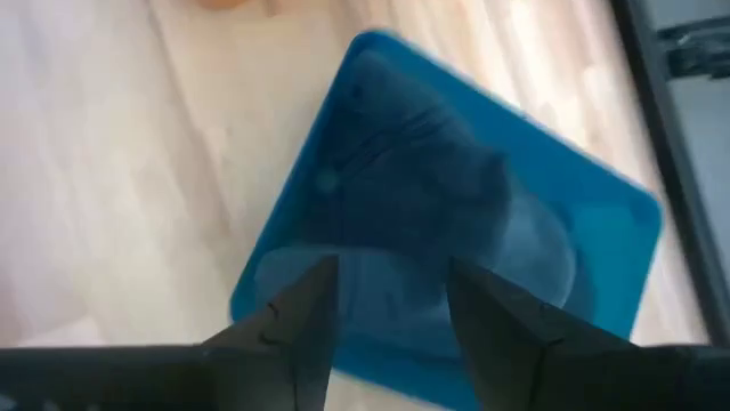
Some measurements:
(1) Is the blue bin at column 593, row 195 nearer to the camera than pixel column 364, row 293, or the other way round?
Solution: Pixel column 364, row 293.
(2) Say the depth of pixel column 78, row 91. No need to be exact.
Solution: About 227 millimeters.
(3) At what distance from the camera does pixel column 252, row 135 appear? No need to be exact.
Solution: About 254 millimeters.
(4) How far from the blue bin at column 593, row 195 is pixel column 185, row 146? No need to be exact.
Solution: About 295 millimeters.
(5) Say the depth of pixel column 53, row 339. No need to be exact.
Solution: About 216 millimeters.
(6) At what distance from the camera does pixel column 218, row 281 appear? No need to be exact.
Solution: About 243 millimeters.
